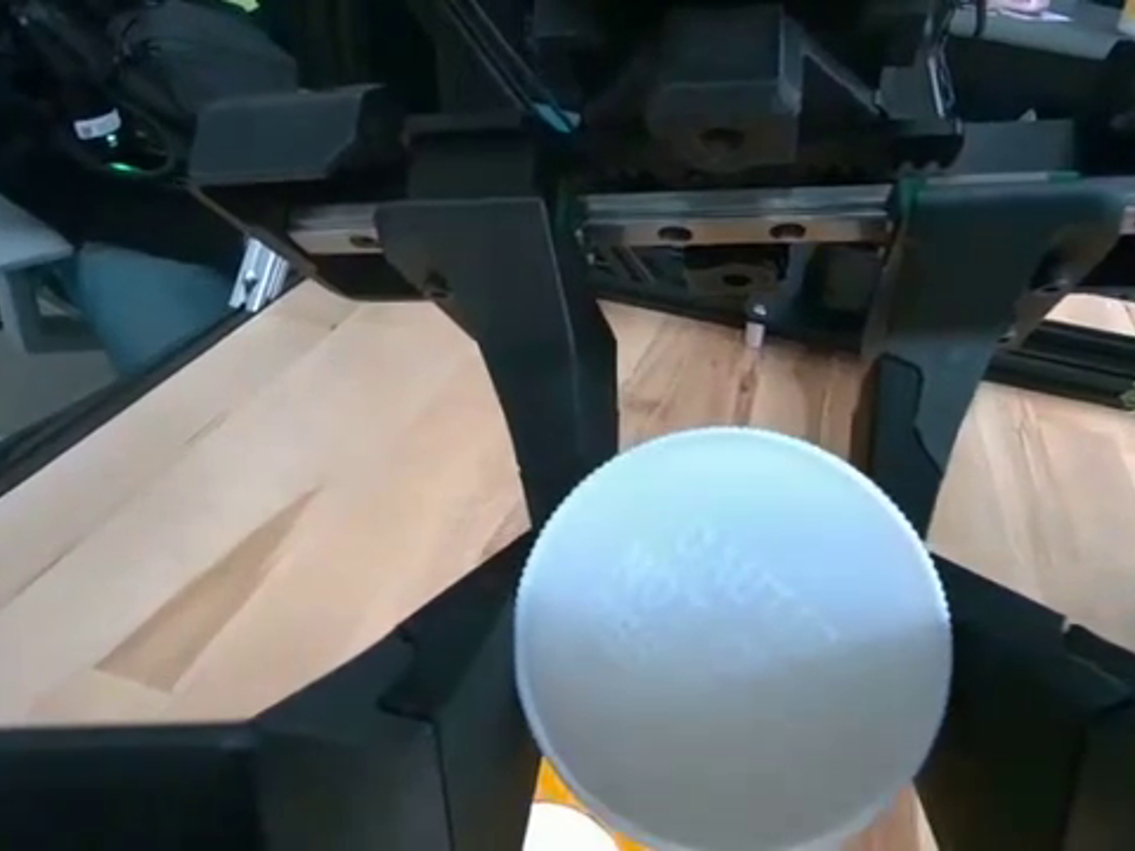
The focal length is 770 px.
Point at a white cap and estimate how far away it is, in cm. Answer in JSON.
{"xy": [731, 629], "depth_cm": 7.8}
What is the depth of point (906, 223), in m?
0.110
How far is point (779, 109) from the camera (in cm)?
11.3
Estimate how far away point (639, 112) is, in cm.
12.8
